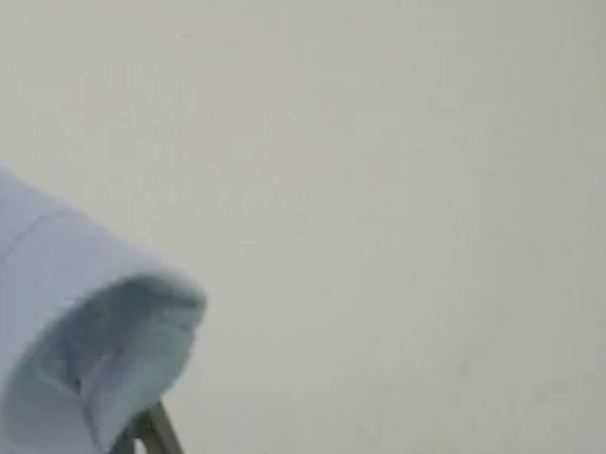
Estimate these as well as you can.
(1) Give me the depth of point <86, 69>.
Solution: 31.6 cm
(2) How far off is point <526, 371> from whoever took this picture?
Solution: 33.4 cm
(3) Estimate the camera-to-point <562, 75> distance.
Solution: 32.9 cm
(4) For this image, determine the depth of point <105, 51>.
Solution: 31.5 cm
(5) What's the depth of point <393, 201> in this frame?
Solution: 32.6 cm
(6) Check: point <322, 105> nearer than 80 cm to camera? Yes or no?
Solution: yes
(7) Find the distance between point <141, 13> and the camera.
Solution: 31.5 cm
